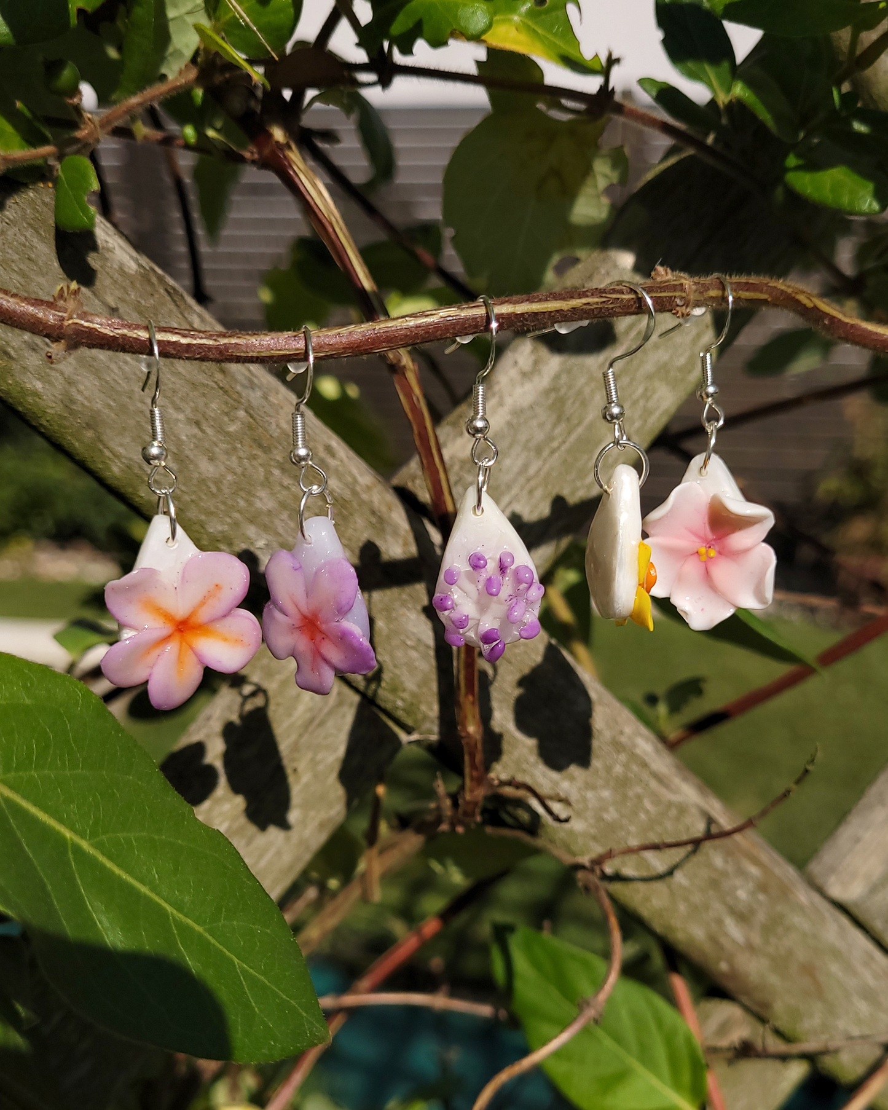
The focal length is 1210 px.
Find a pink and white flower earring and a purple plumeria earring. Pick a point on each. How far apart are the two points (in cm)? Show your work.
Pink and white flower earring: at (177, 596), depth ≈ 16.2 cm
Purple plumeria earring: at (315, 578), depth ≈ 16.0 cm
Offset across the image ≈ 1.9 cm
Depth offset = 16.2 - 16.0 = 0.2 cm
Straight-line distance = sqrt(offset across the image^2 + depth offset^2) = sqrt(1.9^2 + 0.2^2) = 1.9 cm
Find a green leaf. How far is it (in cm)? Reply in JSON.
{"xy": [525, 192], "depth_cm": 21.8}
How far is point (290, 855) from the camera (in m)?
0.211
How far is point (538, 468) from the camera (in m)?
0.202
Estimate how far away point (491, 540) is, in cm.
16.6
